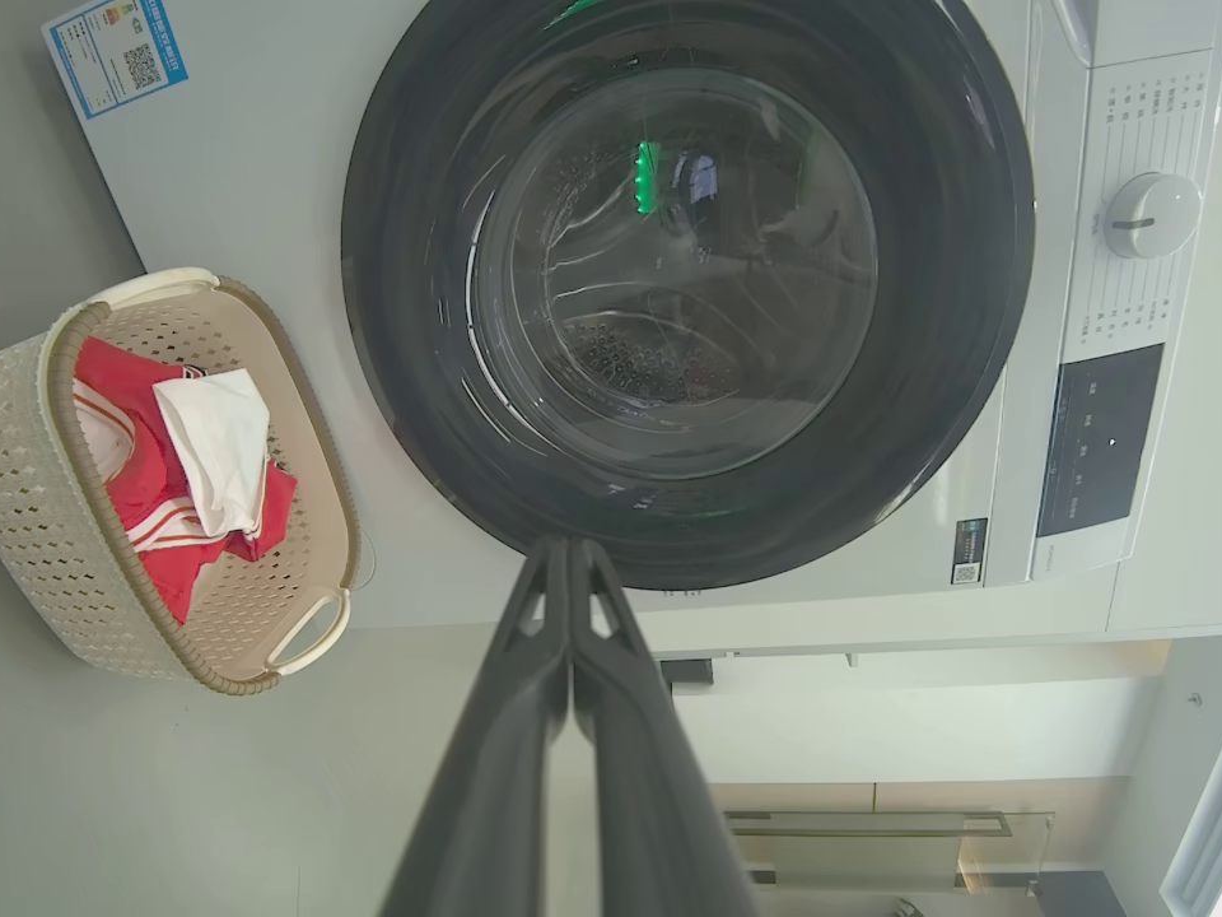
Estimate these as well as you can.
Query: i need the depth for the washing machine @ <717, 265>
Give it in cm. No need to be exact.
Result: Around 50 centimeters.
Query: Can u tell how long the white cloth @ <214, 409> is
Give it in cm. No need to be exact.
Result: Estimated 13 centimeters.
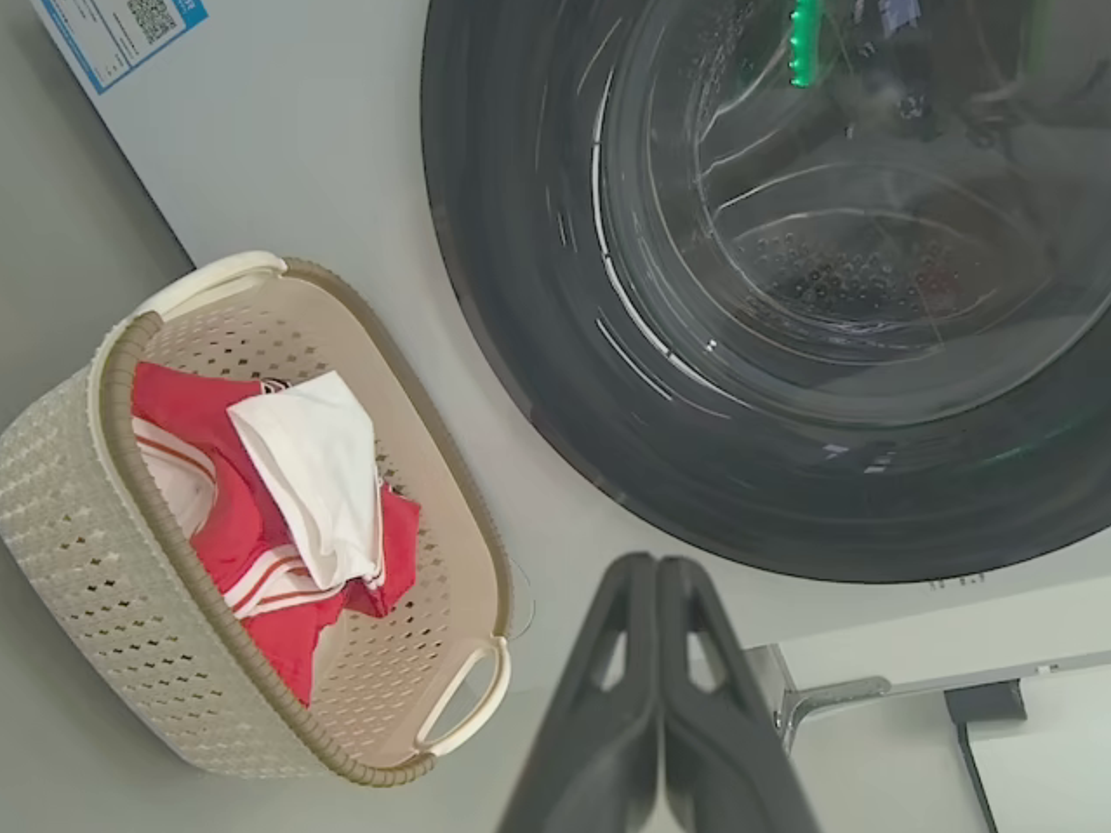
Query: i need the depth for the white cloth @ <305, 426>
Give it in cm. No need to be exact.
Result: Around 49 centimeters.
